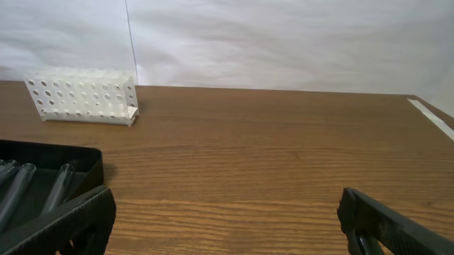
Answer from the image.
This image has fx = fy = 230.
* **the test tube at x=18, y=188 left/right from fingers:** left: 10.9 in
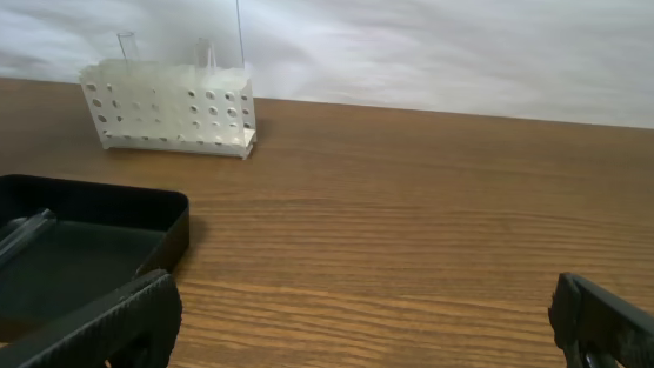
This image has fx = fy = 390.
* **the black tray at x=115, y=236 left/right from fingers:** left: 8.9 in
